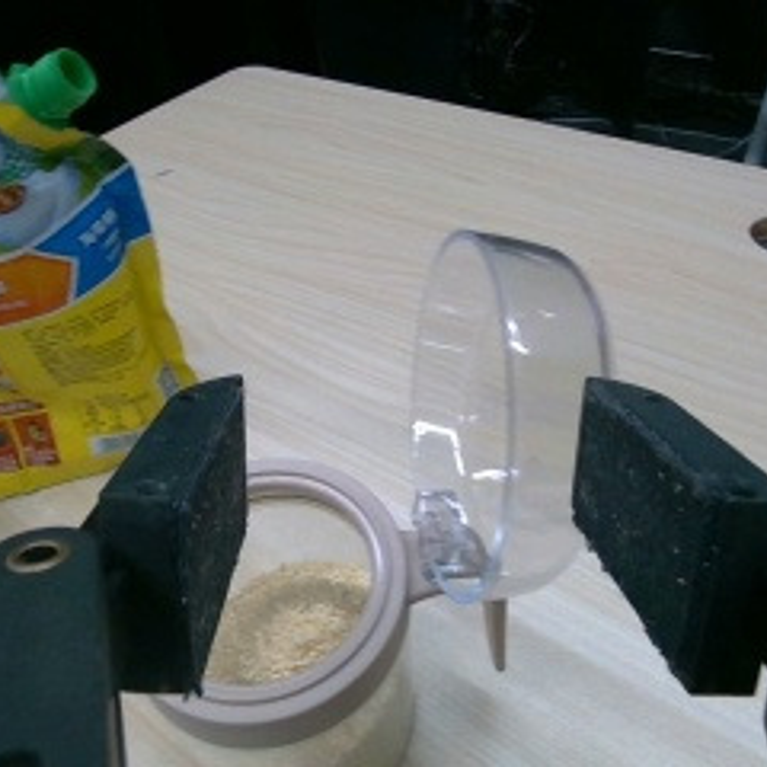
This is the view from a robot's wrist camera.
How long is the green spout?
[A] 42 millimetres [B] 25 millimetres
B

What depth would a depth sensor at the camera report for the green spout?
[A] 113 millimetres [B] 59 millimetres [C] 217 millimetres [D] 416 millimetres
C

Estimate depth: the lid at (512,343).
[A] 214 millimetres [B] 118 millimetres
B

